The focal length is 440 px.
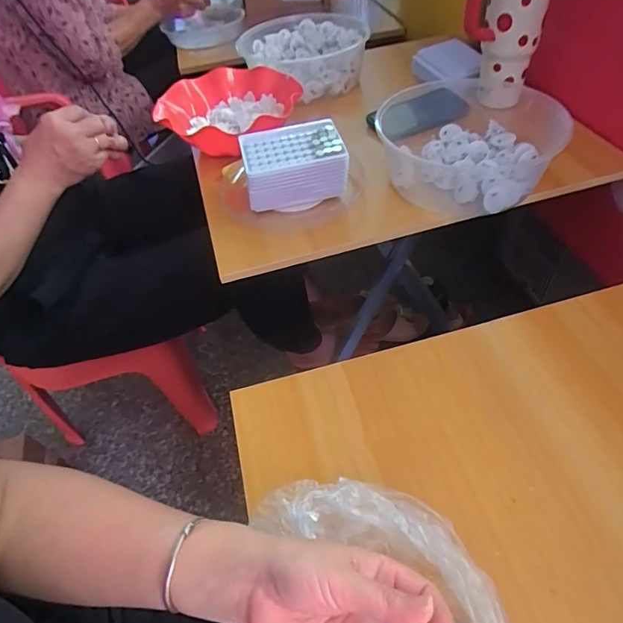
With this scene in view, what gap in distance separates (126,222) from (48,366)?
0.945 feet

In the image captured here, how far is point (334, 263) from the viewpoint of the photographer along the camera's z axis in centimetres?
130.4

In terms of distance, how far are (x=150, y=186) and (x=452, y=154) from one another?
53.3cm

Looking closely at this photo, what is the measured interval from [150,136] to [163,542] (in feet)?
4.571

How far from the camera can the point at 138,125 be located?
4.556 ft

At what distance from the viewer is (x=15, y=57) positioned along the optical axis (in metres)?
1.478

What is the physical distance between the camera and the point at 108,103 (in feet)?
4.543

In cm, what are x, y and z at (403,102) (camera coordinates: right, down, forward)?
(16.6, -37.3, 80.7)

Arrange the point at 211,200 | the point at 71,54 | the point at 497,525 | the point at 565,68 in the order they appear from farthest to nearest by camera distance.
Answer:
the point at 71,54 > the point at 565,68 > the point at 211,200 > the point at 497,525

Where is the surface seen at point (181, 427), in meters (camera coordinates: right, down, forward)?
(-0.305, 0.276, 1.026)

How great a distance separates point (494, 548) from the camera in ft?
1.116

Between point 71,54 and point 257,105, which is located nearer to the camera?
point 257,105

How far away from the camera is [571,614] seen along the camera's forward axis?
11.87 inches

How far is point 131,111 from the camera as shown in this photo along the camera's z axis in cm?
137.1

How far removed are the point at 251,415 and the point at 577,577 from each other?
1.026 feet

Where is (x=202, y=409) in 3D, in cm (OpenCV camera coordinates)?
(-25.6, 23.2, 102.7)

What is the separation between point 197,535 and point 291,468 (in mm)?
138

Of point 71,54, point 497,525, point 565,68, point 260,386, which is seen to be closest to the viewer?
point 497,525

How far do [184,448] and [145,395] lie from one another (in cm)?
20.9

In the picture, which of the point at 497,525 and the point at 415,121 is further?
the point at 415,121

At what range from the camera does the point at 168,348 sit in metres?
0.998

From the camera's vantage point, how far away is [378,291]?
86.5cm

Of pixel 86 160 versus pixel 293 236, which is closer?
pixel 293 236
